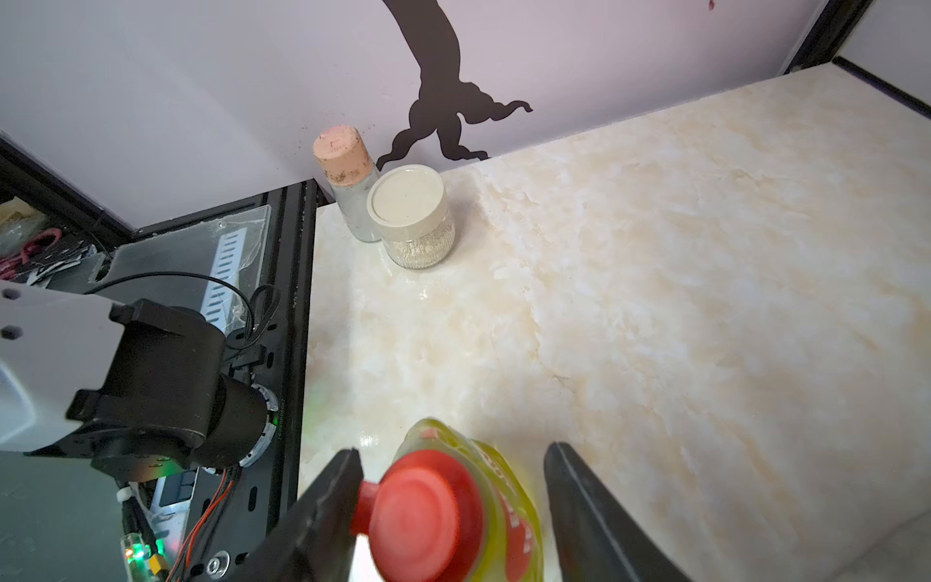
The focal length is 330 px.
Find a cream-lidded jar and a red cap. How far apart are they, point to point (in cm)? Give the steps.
Cream-lidded jar: at (409, 201), depth ≈ 31.6 cm
Red cap: at (425, 528), depth ≈ 6.9 cm
Gap across the image ≈ 12.6 cm
Depth gap = 31.6 - 6.9 = 24.7 cm
Total distance = √(gap across the image² + depth gap²) = √(12.6² + 24.7²) = 27.7 cm
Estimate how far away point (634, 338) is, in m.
0.28
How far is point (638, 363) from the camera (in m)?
0.27
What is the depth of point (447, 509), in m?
0.07
